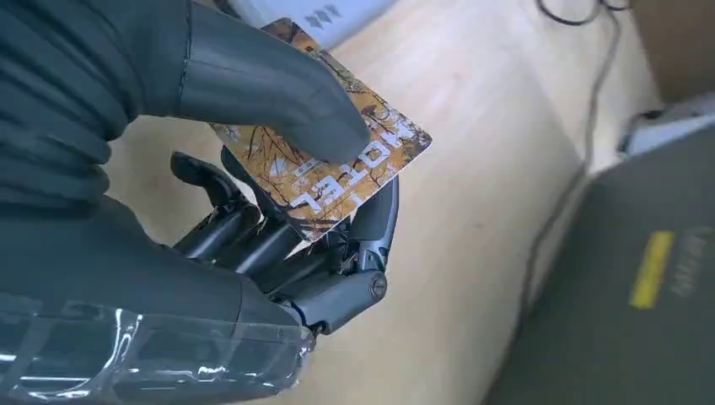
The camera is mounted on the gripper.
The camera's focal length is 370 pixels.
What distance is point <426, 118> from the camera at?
302 mm
